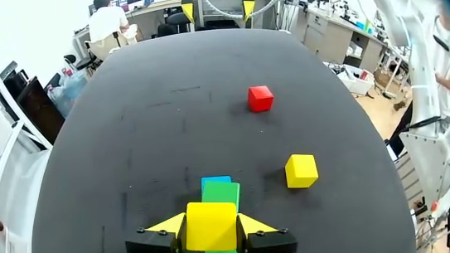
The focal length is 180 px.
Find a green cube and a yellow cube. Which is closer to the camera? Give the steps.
Green cube: at (216, 192), depth ≈ 14.0 cm
Yellow cube: at (301, 170), depth ≈ 17.7 cm
Comparison: 14.0 < 17.7
Answer: green cube
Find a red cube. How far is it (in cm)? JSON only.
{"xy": [261, 98], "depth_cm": 24.7}
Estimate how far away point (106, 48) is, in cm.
135.1
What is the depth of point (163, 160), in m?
0.23
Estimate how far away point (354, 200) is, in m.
0.17
